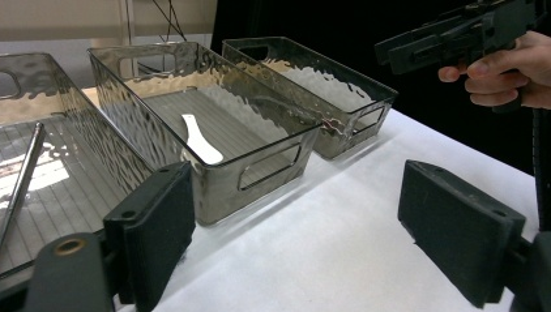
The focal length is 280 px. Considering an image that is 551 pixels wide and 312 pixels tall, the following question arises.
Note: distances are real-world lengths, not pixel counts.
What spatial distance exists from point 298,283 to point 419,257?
5.43 inches

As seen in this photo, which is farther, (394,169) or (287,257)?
(394,169)

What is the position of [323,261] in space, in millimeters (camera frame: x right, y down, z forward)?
(44, 98, 261)

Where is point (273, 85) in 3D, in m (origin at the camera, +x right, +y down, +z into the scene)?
(-0.003, -0.103, 0.413)

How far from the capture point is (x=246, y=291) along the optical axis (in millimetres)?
224

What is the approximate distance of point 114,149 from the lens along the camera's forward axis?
24.6cm

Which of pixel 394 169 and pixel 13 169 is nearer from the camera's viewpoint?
pixel 13 169

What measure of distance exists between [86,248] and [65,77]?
0.996 feet

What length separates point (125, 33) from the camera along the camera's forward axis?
4.511 feet

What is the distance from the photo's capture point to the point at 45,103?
32.9 cm

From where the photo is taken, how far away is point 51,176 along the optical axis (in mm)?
269

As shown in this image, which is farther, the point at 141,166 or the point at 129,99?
the point at 129,99

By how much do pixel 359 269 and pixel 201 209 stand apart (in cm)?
15.6

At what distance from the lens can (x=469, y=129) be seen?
28.34 inches

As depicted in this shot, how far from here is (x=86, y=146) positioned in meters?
0.310

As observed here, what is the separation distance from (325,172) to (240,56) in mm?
228

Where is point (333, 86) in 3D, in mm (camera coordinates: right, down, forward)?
(106, -126, 516)

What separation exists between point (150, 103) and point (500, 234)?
16.74 inches

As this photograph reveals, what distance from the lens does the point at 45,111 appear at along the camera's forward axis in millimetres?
334

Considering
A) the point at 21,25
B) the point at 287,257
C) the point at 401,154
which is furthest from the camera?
the point at 21,25

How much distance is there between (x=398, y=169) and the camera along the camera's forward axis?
16.26 inches

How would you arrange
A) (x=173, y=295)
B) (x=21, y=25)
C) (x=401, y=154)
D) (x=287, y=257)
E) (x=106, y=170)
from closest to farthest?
1. (x=173, y=295)
2. (x=287, y=257)
3. (x=106, y=170)
4. (x=401, y=154)
5. (x=21, y=25)

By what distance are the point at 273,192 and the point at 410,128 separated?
34.4 cm
